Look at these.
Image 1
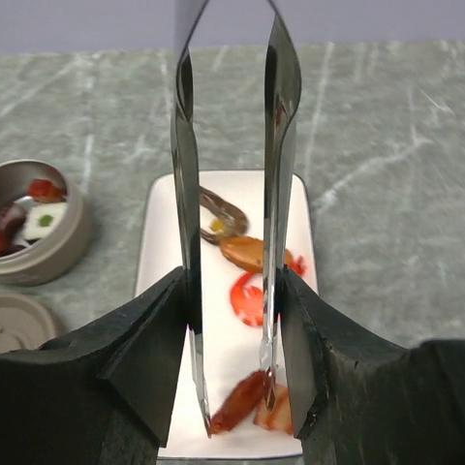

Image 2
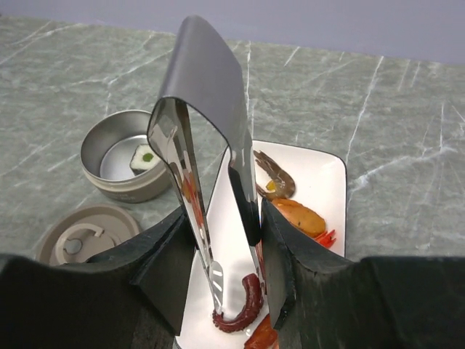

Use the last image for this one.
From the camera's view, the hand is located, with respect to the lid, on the right.
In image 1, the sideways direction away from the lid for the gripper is right.
